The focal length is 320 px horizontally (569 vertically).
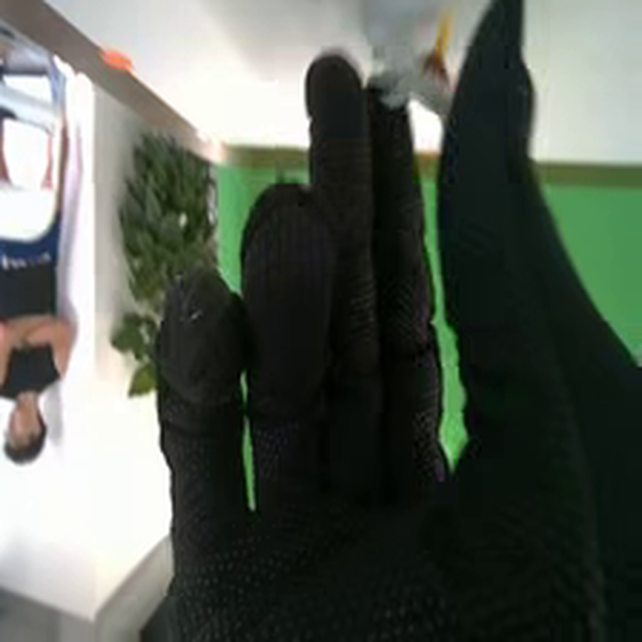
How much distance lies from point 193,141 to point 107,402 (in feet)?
9.428

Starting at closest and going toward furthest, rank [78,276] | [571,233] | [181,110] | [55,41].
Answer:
[55,41] < [181,110] < [571,233] < [78,276]

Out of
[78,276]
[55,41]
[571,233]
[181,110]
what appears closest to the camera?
[55,41]

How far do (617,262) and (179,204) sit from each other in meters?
2.637

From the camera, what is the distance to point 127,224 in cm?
257.6

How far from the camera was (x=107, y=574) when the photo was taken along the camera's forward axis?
2.572m

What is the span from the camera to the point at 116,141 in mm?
2518

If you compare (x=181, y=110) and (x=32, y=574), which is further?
(x=32, y=574)

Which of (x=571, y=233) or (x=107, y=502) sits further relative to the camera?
(x=107, y=502)

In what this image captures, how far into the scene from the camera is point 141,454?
2.768 m

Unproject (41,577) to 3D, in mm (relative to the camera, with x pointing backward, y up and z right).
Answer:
(-2531, -1145, -2224)

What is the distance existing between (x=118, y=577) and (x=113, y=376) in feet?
3.067

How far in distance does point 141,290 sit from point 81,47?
2.814 meters

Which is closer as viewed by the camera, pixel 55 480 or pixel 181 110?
pixel 181 110

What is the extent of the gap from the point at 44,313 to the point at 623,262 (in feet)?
10.488

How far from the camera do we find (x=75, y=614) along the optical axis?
253.2cm

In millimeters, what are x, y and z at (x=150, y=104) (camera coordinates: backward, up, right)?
(-183, 69, -99)

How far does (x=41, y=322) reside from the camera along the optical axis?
7.585 feet

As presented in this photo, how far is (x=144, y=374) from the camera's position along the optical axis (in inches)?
104.30

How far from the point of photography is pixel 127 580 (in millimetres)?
2668

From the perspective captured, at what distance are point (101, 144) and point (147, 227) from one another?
1.503ft

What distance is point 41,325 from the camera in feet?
7.563

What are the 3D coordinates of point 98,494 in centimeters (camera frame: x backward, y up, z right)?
(-253.3, -77.9, -177.8)
